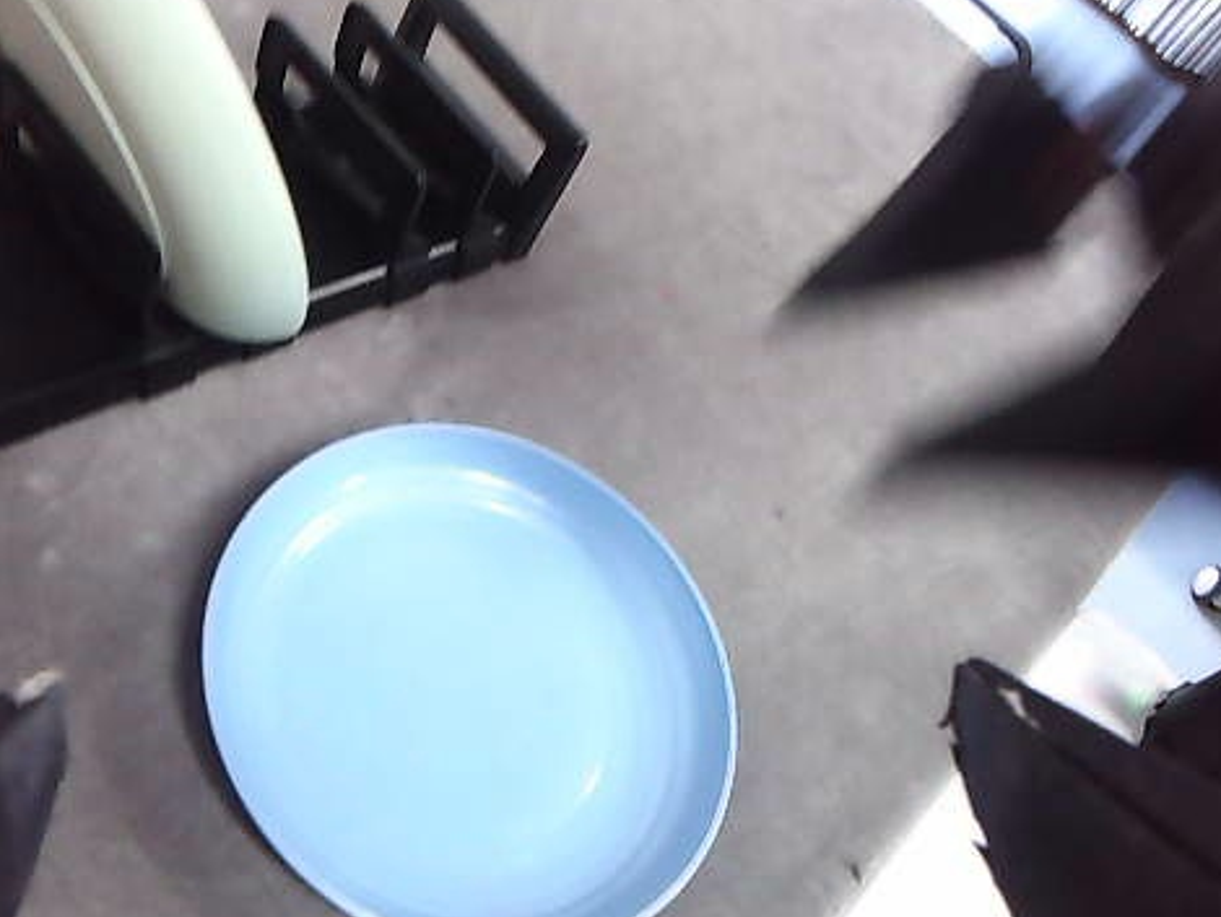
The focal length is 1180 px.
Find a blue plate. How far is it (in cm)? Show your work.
Pixel: (471, 689)
Edges: (266, 491), (671, 895)
Apparent span = √((671 − 266)² + (895 − 491)²) = 572 px
Physical span ≈ 19.6 cm
Distance from the camera = focal length × physical span / apparent span = 1180 × 19.6 / 572 = 40.4 cm
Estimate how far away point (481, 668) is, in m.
0.44
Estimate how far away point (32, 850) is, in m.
0.12
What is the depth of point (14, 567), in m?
0.40
